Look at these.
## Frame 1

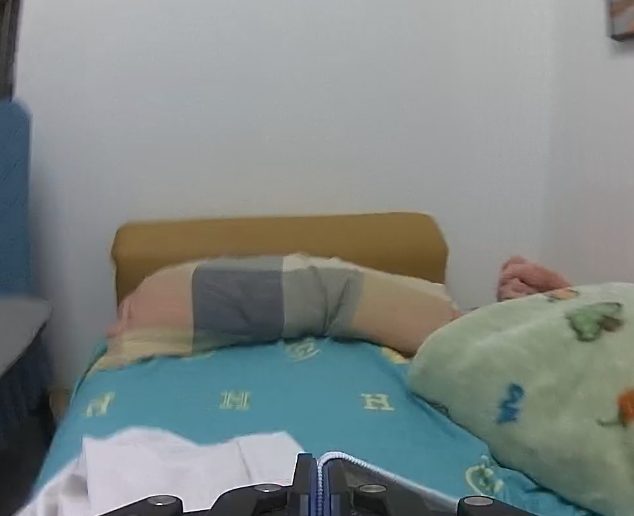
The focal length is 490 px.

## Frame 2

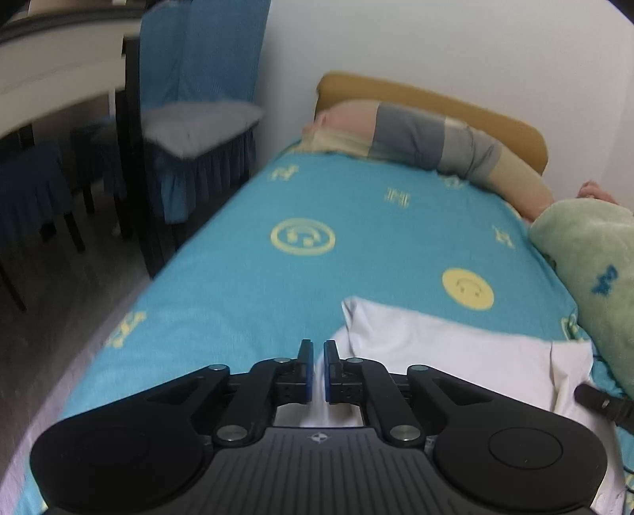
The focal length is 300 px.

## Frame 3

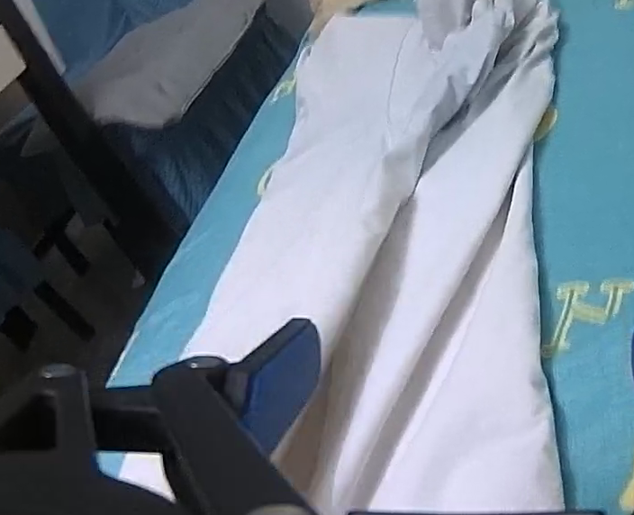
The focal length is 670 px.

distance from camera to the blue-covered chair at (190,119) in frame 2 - 660 mm
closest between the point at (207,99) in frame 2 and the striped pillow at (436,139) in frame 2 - the striped pillow at (436,139) in frame 2
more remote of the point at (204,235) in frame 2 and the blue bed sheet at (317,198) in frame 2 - the blue bed sheet at (317,198) in frame 2
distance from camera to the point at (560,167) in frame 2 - 830 mm
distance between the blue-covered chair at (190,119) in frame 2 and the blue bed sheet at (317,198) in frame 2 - 513 mm
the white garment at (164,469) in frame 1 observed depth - 432 mm
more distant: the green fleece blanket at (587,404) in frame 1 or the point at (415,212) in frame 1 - the point at (415,212) in frame 1
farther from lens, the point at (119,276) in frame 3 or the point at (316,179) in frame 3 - the point at (119,276) in frame 3
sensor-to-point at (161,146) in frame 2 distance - 590 mm
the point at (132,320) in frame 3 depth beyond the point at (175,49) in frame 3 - 346 mm
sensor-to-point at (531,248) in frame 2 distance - 426 mm
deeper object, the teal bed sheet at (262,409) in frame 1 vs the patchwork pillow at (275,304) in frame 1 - the patchwork pillow
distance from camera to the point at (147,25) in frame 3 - 1300 mm
